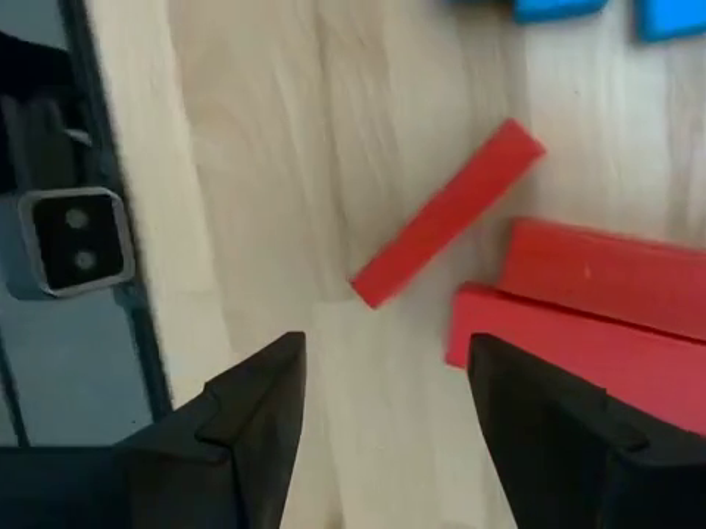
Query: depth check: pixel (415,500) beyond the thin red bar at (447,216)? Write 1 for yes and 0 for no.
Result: 1
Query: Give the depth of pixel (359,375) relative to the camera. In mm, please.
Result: 203 millimeters
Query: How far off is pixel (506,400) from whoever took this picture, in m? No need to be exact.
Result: 0.09 meters
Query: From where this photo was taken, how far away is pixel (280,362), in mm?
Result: 84 millimeters
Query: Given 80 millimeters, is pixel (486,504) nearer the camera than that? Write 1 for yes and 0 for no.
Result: 0
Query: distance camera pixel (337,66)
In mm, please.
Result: 179 millimeters
